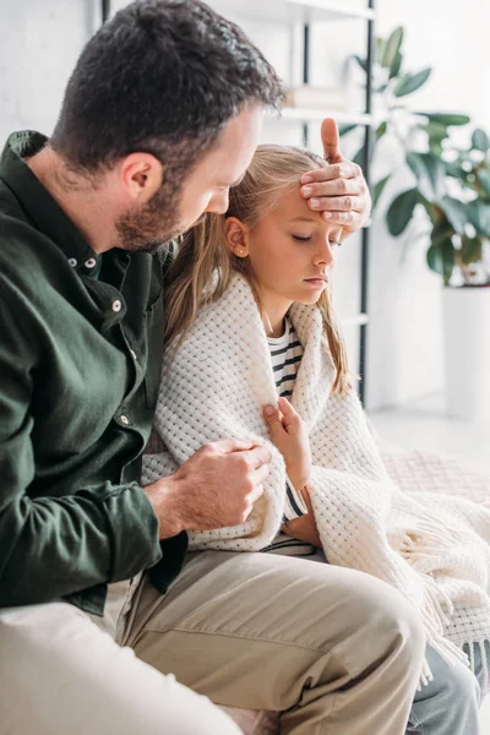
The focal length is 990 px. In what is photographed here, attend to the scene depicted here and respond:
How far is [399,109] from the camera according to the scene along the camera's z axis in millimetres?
4328

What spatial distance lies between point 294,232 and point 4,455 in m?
0.70

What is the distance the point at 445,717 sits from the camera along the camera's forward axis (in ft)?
4.72

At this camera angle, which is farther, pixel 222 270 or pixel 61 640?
pixel 222 270

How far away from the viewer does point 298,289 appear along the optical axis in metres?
1.66

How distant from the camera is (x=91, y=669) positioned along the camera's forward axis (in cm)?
110

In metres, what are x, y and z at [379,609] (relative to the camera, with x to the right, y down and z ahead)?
(0.18, 0.32, 1.32)

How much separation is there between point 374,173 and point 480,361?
3.12 feet

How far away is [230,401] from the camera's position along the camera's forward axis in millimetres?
1555

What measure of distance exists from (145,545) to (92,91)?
560 mm

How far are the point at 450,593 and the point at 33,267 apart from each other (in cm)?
85

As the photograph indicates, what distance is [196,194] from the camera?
4.26 feet

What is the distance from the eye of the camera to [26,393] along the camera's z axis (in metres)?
1.19

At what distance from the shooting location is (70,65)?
117 inches

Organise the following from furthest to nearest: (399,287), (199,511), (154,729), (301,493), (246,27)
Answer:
(399,287)
(246,27)
(301,493)
(199,511)
(154,729)

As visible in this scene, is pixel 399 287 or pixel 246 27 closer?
pixel 246 27

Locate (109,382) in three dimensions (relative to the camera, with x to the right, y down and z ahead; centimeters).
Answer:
(-18, 2, 131)

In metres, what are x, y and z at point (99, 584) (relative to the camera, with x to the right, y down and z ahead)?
(-0.19, 0.28, 1.28)

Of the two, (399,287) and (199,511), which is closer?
(199,511)

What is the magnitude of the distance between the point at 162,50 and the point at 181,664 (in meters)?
0.80

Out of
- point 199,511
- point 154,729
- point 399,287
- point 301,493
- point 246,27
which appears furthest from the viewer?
point 399,287

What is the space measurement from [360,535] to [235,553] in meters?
0.20

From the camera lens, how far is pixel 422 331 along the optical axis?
475cm
